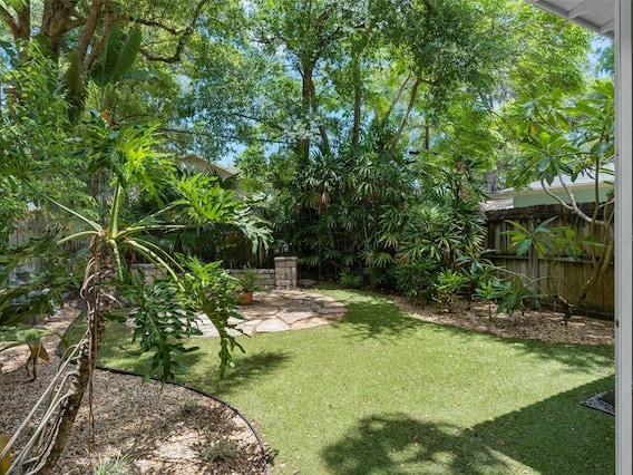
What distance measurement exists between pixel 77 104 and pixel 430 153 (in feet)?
26.7

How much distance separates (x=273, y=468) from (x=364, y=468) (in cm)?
54

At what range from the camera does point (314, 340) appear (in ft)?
16.0

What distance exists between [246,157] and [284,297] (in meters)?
3.86

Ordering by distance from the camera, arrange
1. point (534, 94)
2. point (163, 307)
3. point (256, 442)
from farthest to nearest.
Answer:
1. point (534, 94)
2. point (256, 442)
3. point (163, 307)

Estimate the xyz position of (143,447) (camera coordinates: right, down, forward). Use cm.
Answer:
(-109, 132, 245)

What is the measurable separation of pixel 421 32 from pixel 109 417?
760 centimetres

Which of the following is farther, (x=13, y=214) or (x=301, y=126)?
(x=301, y=126)

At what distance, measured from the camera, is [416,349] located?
4529 millimetres

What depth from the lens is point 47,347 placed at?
14.6ft

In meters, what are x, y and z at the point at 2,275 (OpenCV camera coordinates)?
(-1.94, 0.24, 2.37)

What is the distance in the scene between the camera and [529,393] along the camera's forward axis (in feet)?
11.0

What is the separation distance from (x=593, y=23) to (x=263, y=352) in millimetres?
4284

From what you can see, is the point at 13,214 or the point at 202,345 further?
the point at 202,345

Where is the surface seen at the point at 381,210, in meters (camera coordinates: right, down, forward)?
(1.37, -0.58, 8.45)

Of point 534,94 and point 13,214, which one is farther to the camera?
point 534,94

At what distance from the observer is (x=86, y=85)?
21.5 ft

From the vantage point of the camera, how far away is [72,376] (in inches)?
76.8

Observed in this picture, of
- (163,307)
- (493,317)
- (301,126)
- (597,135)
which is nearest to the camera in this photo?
(163,307)

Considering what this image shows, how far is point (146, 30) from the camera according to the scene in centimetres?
1006

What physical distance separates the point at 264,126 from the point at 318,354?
6483 millimetres

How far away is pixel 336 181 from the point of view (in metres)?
8.74

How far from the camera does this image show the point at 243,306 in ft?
22.6
